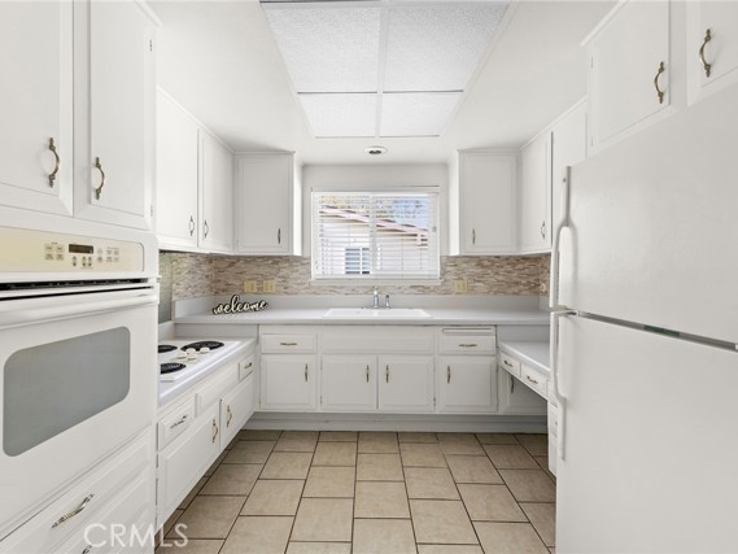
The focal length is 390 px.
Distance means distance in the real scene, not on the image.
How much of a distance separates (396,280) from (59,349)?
2.85 meters

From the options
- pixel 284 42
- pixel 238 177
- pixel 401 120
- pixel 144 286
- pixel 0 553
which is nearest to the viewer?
pixel 0 553

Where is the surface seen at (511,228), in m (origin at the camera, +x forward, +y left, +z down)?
(3.14, -1.14, -0.39)

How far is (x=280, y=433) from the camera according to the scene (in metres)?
2.95

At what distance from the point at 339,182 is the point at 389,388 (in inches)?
74.0

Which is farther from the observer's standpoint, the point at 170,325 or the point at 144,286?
the point at 170,325

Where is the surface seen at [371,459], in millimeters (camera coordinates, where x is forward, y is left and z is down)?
(2555, -14, 1204)

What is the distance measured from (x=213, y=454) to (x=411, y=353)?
1478 mm

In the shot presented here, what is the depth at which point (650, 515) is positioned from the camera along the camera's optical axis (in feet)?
2.74

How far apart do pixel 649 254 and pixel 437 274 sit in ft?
8.93

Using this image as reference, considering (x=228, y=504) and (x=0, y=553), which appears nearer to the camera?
(x=0, y=553)

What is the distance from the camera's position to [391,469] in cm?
244

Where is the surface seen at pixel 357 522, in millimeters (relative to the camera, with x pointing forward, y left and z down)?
(1911, 60, 1208)

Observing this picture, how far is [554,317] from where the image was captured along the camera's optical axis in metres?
1.25

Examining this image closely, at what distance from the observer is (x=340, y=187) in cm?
357

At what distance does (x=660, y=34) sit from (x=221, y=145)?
8.55ft

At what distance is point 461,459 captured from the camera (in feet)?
8.47

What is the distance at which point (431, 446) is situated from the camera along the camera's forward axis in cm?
277

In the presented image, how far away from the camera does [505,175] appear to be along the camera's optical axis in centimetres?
314

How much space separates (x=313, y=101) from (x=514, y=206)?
1.82m

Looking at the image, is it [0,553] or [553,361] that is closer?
[0,553]

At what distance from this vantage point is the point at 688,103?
116 centimetres

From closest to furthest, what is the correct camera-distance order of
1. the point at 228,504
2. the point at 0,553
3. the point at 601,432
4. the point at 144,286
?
the point at 0,553 < the point at 601,432 < the point at 144,286 < the point at 228,504
